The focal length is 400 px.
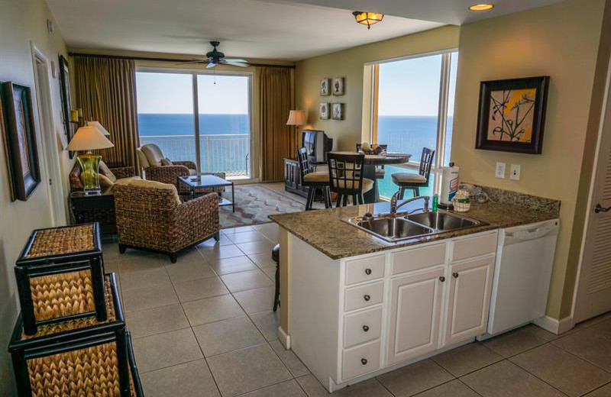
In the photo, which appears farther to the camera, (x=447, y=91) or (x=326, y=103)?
(x=326, y=103)

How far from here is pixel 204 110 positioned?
27.5 ft

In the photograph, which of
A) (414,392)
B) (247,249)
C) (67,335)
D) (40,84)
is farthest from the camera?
(247,249)

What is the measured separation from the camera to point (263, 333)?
2.86 metres

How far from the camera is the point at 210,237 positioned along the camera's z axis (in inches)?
185

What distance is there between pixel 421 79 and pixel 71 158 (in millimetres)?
5009

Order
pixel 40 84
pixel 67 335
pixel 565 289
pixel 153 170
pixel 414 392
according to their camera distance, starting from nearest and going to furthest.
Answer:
pixel 67 335 → pixel 414 392 → pixel 565 289 → pixel 40 84 → pixel 153 170

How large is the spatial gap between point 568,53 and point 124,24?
16.2 feet

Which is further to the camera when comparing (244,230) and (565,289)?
(244,230)

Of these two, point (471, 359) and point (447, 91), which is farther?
point (447, 91)

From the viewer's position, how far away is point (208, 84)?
842 centimetres

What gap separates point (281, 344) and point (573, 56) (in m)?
2.65

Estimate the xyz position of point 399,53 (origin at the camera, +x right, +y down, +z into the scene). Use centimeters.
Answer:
(136, -209, 581)

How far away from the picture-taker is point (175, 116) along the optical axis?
10.3m

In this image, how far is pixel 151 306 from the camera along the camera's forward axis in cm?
324

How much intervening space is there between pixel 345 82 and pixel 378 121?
97 centimetres

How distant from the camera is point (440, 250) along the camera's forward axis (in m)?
2.34

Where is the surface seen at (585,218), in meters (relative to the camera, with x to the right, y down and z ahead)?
(1.90, 0.14, 2.73)

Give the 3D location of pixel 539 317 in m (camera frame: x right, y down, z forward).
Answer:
(1.71, 0.87, 2.93)

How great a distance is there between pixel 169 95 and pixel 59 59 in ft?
11.9

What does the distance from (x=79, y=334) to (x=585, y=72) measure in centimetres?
303

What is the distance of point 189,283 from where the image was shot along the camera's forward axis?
3.69 meters

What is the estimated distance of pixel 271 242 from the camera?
486 cm
